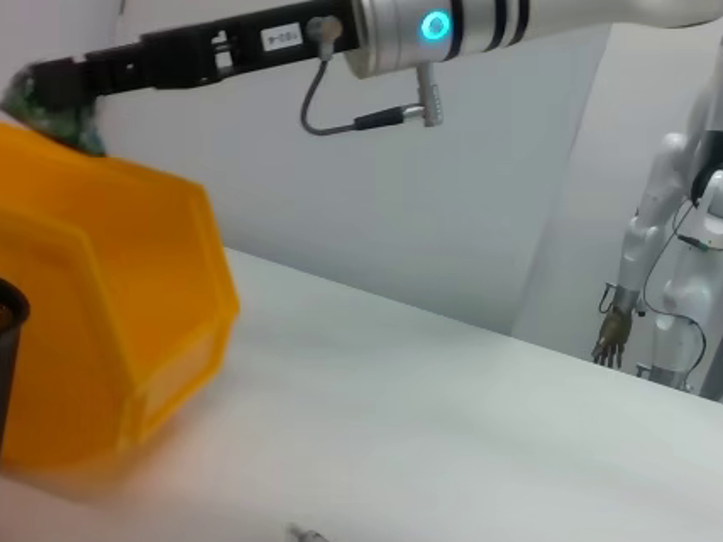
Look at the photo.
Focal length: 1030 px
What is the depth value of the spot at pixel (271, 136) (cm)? 90.5
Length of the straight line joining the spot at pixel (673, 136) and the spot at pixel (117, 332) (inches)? 83.4
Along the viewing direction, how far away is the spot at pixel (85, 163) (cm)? 55.3
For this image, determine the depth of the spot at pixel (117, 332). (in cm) 42.9
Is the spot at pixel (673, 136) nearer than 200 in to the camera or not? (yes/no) Yes.
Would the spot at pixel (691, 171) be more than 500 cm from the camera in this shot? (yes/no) No.
